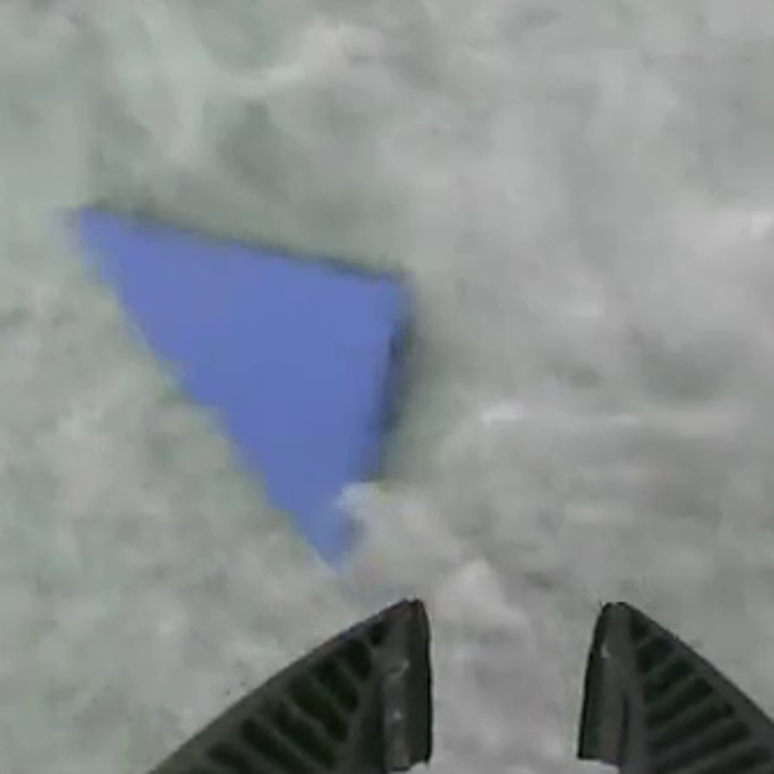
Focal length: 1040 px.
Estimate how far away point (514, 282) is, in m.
0.165
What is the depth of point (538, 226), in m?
0.163
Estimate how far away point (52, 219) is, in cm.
15.1
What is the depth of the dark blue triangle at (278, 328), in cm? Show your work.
True span ≈ 3.2 cm
Edges: (193, 398), (354, 268)
Span in the image = sqrt((354 - 193)^2 + (398 - 268)^2) = 207 px
Distance from the camera = focal length * true span / span in the image = 1040 * 3.2 / 207 = 16.1 cm
